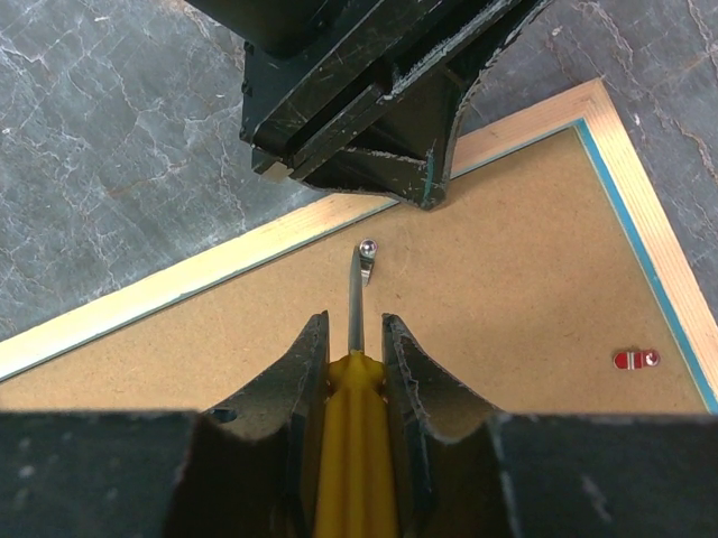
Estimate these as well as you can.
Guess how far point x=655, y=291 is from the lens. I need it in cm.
22.2 centimeters.
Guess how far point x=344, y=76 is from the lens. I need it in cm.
12.5 centimeters.
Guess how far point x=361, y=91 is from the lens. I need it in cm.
13.5 centimeters.
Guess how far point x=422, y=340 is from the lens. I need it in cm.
22.3 centimeters.
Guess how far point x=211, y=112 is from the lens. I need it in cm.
23.8 centimeters.
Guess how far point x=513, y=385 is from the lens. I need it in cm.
22.2 centimeters.
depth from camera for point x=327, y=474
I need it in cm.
8.8 centimeters.
